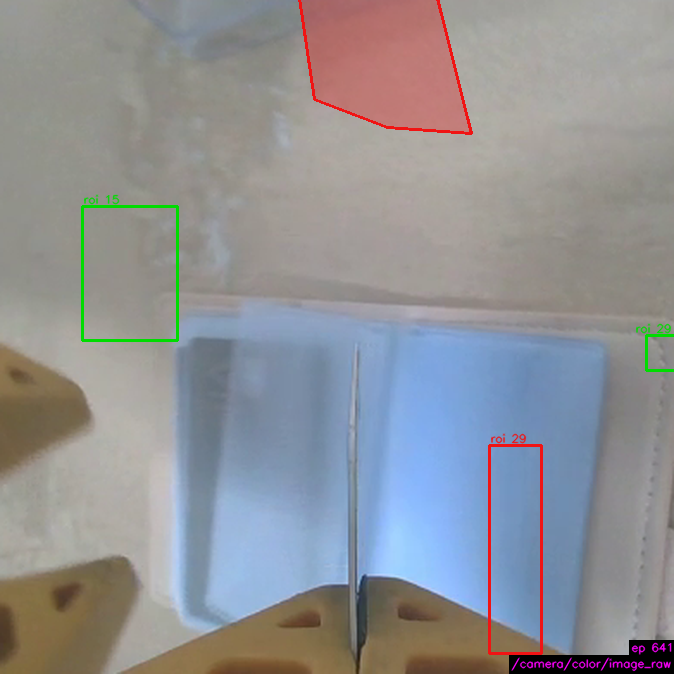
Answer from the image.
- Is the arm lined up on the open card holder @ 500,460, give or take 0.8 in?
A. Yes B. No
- B.
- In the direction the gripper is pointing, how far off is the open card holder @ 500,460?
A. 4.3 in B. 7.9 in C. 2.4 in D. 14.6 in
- C.
